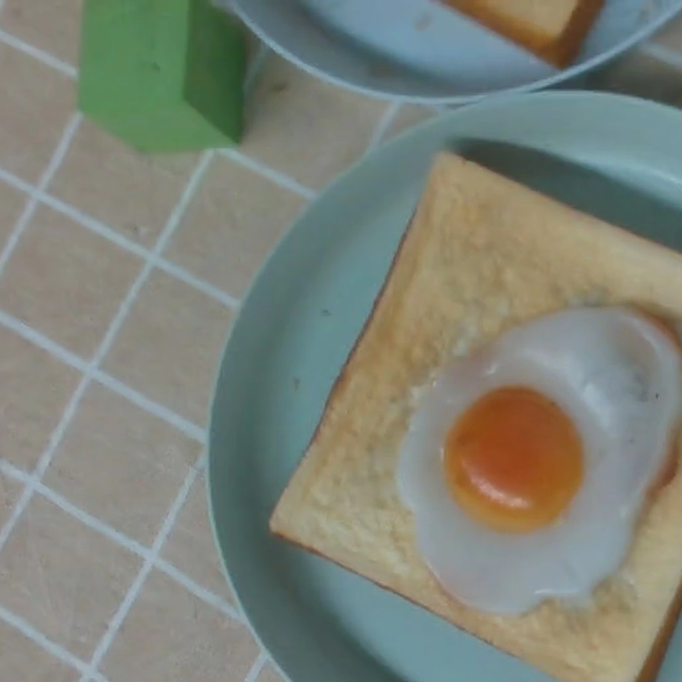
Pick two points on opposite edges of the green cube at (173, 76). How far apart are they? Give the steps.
Actual span ≈ 4.7 cm
Endpoints: (78, 76), (243, 76)
Apparent span = 243 - 78 = 165 px
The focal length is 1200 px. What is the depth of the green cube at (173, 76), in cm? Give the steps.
Depth = focal length × actual span / apparent span = 1200 × 4.7 / 165 = 34.2 cm
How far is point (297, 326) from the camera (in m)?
0.353
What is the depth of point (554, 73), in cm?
33.9
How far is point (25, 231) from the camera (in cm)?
38.7
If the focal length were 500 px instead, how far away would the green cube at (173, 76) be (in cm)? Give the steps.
Depth = focal length × actual span / apparent span = 500 × 4.7 / 165 = 14.2 cm
